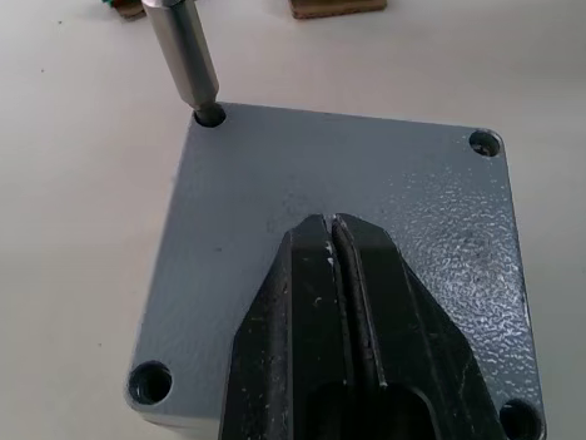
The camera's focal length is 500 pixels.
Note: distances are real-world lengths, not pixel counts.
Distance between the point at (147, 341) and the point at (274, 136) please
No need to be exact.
5 cm.
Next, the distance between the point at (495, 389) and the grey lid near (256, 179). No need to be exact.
6 cm.
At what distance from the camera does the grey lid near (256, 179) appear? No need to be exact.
11 cm.
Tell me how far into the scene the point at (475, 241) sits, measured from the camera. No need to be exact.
10 cm.
